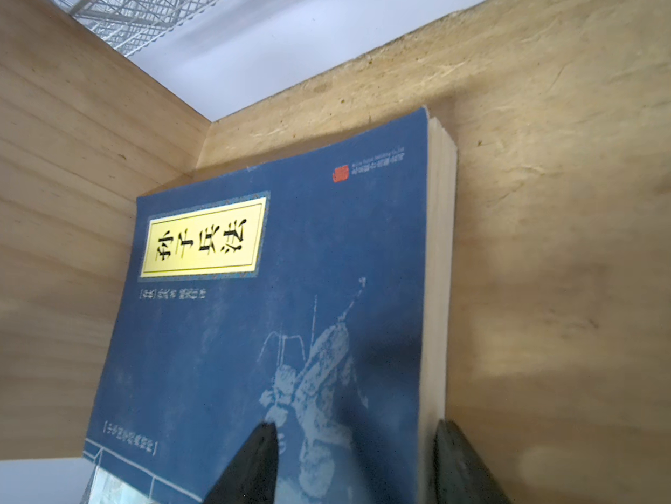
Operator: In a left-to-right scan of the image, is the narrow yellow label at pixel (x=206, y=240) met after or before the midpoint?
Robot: before
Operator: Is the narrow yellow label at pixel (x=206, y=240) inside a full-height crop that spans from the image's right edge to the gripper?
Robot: no
